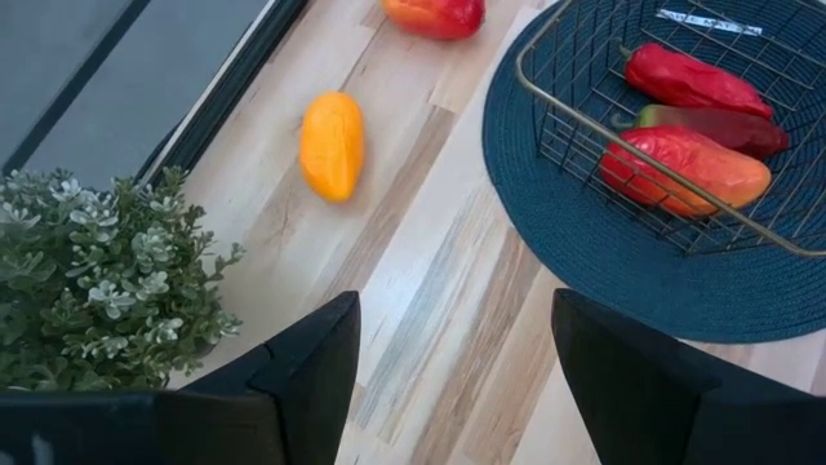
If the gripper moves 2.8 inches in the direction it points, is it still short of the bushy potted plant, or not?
Yes.

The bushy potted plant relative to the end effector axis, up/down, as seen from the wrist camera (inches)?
2 inches down.

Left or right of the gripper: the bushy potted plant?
Left.

